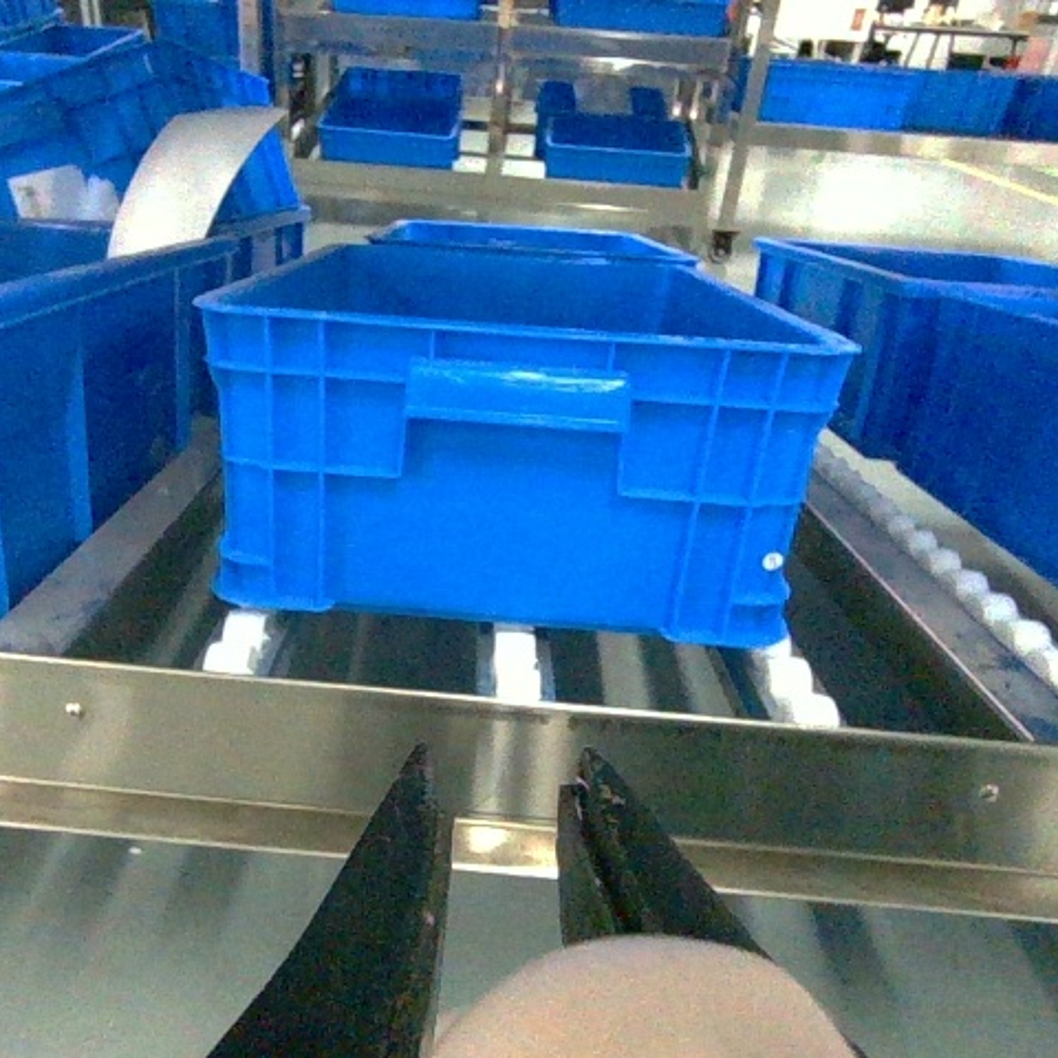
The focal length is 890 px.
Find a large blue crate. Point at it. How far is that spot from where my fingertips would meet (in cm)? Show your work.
Where the fingertips would meet: at (511, 749), depth ~ 10.0 cm
Large blue crate: at (481, 435), depth ~ 42.2 cm
Forward = object depth - fingertip depth = 42.2 - 10.0 = 32.2 cm
Right of the fingertips ~ 1.4 cm
Down from the fingertips ~ -7.7 cm
Distance = sqrt(forward**2 + right**2 + down**2) = sqrt(32.2**2 + 1.4**2 + (-7.7)**2) = 33.1 cm
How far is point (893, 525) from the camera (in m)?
0.661
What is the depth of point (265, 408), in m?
0.424
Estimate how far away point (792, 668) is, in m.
0.455
